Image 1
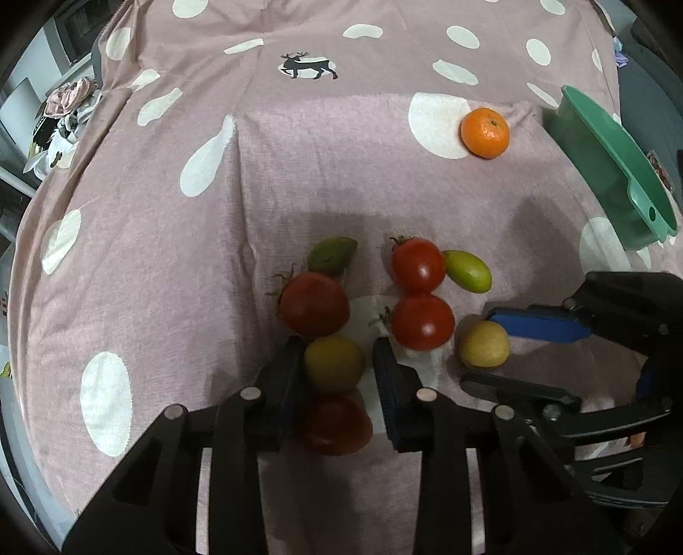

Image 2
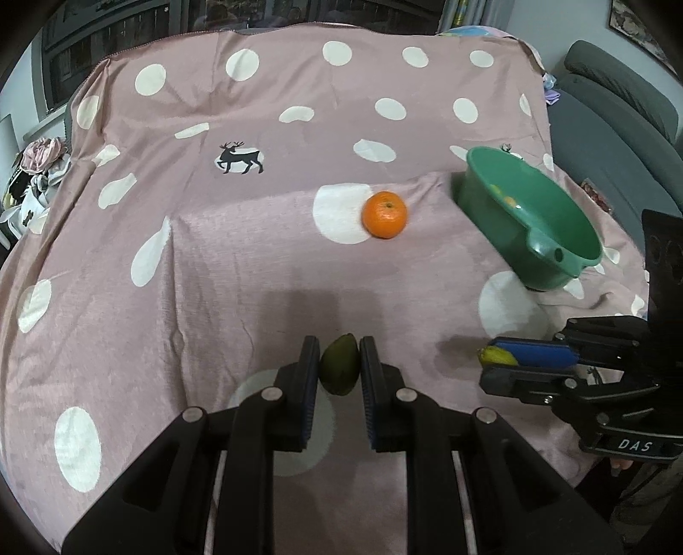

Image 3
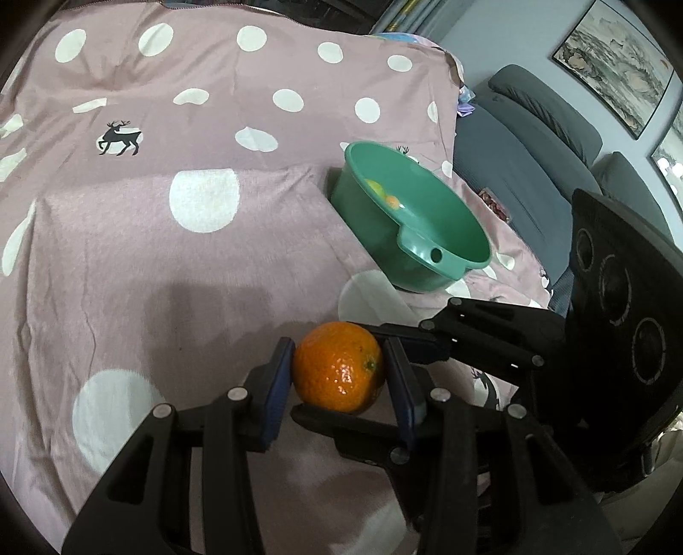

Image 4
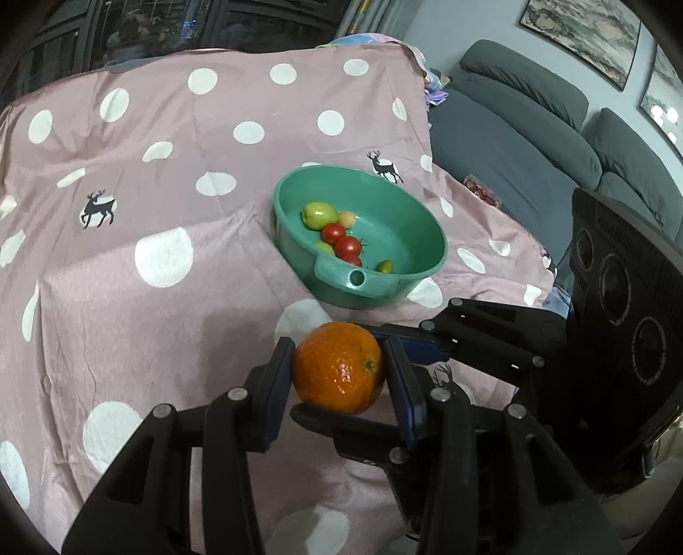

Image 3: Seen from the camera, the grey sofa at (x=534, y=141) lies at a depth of 69.9 centimetres.
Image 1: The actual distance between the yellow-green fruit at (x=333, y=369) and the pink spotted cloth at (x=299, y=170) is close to 12.2 centimetres.
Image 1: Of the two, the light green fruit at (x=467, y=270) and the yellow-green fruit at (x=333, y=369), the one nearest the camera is the yellow-green fruit.
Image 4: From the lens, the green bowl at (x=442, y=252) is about 28.2 centimetres away.
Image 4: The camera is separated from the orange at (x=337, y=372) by 9.8 centimetres.
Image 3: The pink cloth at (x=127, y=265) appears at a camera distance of 14.3 centimetres.
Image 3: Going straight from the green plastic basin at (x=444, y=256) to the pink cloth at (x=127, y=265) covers 24.7 centimetres.
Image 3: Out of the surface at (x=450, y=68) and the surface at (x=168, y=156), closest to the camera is the surface at (x=168, y=156).
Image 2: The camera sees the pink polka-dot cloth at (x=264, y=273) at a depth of 20.4 centimetres.
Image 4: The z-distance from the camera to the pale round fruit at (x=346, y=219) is 36.6 centimetres.
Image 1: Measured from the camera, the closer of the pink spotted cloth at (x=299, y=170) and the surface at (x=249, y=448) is the surface at (x=249, y=448).
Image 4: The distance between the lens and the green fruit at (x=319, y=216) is 33.6 centimetres.
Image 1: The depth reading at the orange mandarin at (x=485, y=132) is 15.9 centimetres.
